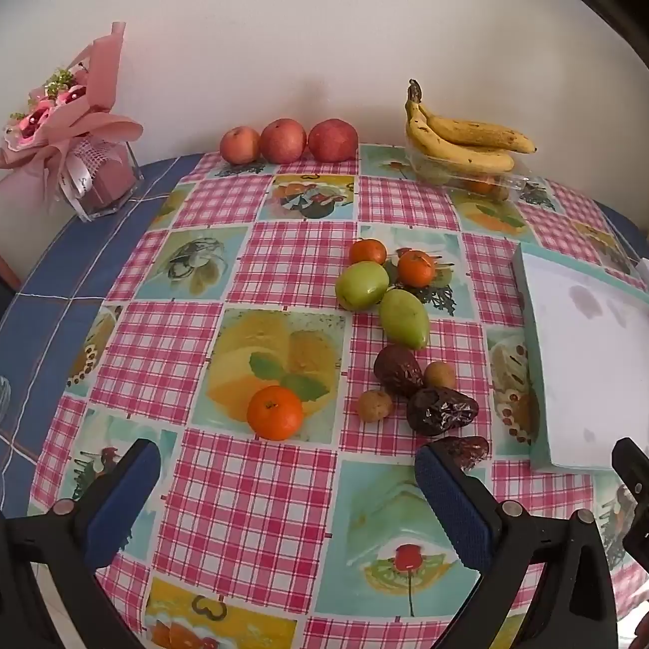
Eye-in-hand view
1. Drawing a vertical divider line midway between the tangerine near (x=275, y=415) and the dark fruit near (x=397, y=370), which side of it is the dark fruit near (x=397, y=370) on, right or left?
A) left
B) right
B)
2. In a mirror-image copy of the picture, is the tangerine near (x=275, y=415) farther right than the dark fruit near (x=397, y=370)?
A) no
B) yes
B)
